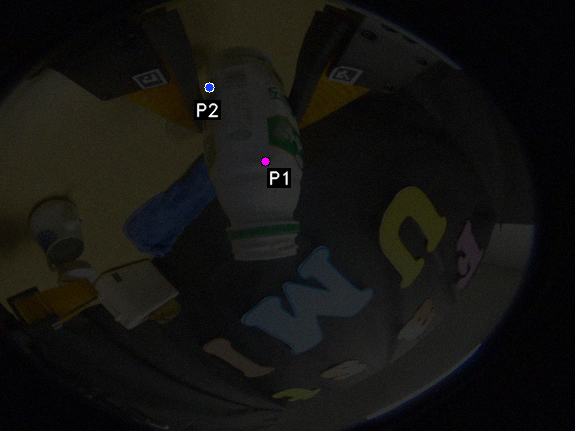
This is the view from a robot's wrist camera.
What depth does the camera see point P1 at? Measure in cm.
8.2
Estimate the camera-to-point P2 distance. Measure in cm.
9.5
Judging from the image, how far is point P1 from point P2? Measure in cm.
8.4
